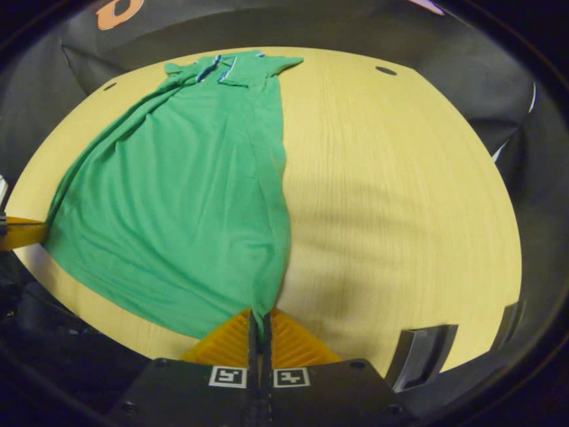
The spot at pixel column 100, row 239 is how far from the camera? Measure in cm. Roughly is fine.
approximately 15 cm

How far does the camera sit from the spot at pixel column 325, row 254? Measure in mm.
approximately 154 mm

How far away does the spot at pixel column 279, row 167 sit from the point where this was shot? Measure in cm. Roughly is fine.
approximately 19 cm

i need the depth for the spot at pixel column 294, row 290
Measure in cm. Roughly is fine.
approximately 14 cm

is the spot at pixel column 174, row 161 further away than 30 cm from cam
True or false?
false

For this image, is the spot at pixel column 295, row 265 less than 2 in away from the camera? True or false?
false

